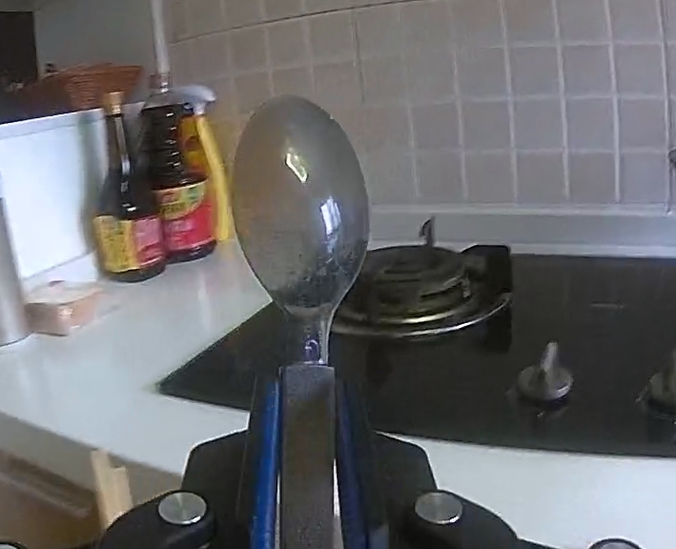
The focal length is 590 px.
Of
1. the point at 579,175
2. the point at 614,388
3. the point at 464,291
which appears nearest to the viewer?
the point at 614,388

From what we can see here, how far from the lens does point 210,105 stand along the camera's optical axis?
96.6 cm

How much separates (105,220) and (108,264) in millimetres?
66

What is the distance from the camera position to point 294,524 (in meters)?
0.099

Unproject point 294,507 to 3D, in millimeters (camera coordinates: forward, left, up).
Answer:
(101, 8, -43)

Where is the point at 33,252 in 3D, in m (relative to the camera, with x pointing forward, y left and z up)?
(0.733, 0.418, 0.029)

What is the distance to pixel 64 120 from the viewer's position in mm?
766

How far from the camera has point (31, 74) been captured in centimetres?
105.5

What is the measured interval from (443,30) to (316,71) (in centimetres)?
21.1

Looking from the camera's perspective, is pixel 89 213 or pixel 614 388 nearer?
pixel 614 388

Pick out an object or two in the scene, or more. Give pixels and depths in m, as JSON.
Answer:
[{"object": "upright spoon", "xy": [302, 217], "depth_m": 0.126}]

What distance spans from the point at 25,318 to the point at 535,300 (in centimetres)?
56.9

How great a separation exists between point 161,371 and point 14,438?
0.157m

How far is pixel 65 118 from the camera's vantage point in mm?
769

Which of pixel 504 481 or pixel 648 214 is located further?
pixel 648 214

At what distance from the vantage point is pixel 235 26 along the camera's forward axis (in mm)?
898

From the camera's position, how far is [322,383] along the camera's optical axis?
0.115m

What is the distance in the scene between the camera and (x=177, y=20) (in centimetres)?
93.6
